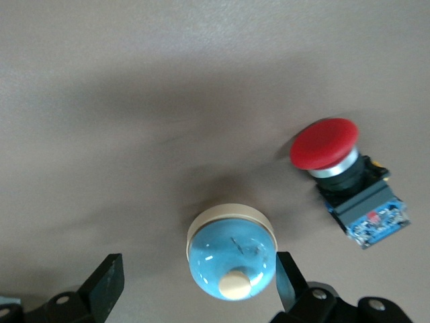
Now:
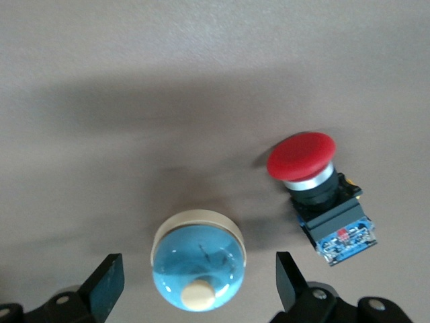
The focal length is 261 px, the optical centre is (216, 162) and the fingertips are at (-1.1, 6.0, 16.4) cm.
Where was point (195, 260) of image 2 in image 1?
[228, 252]
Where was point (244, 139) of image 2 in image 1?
[265, 132]
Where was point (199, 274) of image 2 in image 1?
[234, 265]
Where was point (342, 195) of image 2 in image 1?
[370, 178]
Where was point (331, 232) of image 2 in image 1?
[360, 216]
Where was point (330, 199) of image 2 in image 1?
[357, 183]
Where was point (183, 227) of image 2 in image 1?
[213, 222]
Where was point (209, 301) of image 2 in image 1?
[246, 290]
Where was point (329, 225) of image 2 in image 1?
[358, 209]
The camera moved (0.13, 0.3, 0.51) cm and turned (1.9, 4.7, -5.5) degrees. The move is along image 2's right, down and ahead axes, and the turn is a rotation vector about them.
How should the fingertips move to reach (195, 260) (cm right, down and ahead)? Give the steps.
Same point in image 1: (228, 252)
Lens distortion: small
Without the rotation = (228, 252) rotated by (-1.9, -4.7, 5.5) degrees = (197, 262)
Disparity in x = 197 − 195 = 2 px, too small to triangulate
Depth ≈ 15.1 cm
Right of the camera = (x − centre x) × depth ÷ focal length = (195 − 216) × 15.1 ÷ 261 = -1.2 cm
Down from the camera = (y − centre y) × depth ÷ focal length = (260 − 162) × 15.1 ÷ 261 = 5.7 cm
Offset = (right, down, depth) − fingertips = (-1.2, 5.7, 15.1) − (-1.1, 6.0, 16.4) = (-0.1, -0.3, -1.3) cm
Between the fingers? yes
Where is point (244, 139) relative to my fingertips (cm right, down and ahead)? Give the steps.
Same point in image 1: (265, 132)
Lens distortion: small
Without the rotation = (265, 132) rotated by (-1.9, -4.7, 5.5) degrees = (245, 145)
Disparity in y = 145 − 139 = 6 px, too small to triangulate
Depth ≈ 15.8 cm
Right of the camera = (x − centre x) × depth ÷ focal length = (244 − 216) × 15.8 ÷ 261 = 1.7 cm
Down from the camera = (y − centre y) × depth ÷ focal length = (139 − 162) × 15.8 ÷ 261 = -1.4 cm
Offset = (right, down, depth) − fingertips = (1.7, -1.4, 15.8) − (-1.1, 6.0, 16.4) = (2.8, -7.4, -0.6) cm
Between the fingers? no
